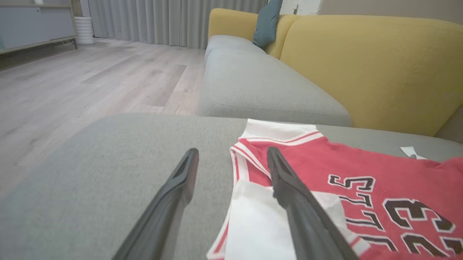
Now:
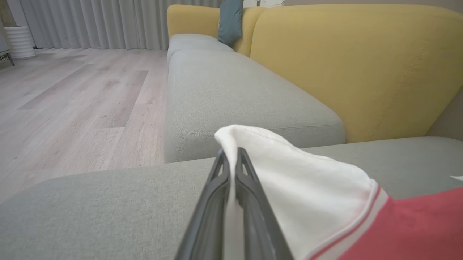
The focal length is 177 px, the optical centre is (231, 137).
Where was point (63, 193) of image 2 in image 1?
[140, 115]
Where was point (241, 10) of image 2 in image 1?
[277, 17]
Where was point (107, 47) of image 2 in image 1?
[153, 41]
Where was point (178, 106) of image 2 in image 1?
[213, 86]
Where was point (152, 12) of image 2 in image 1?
[196, 13]
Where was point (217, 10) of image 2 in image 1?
[256, 15]
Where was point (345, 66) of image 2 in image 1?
[359, 69]
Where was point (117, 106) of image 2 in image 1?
[158, 90]
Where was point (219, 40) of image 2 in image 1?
[253, 43]
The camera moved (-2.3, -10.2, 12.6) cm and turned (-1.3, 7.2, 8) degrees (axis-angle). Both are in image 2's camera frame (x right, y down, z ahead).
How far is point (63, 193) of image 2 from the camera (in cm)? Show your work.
Match in image 1: (140, 115)
Lens distortion: too large to triangulate
Depth: about 23.1 cm
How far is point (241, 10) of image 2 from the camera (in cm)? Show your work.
Match in image 1: (277, 17)
Lens distortion: small
With the camera's turn undone = (277, 17) rotated by (1.3, -7.2, -8) degrees = (237, 10)
Disparity in x = 237 - 241 = -4 px, too small to triangulate
Depth: about 144.5 cm
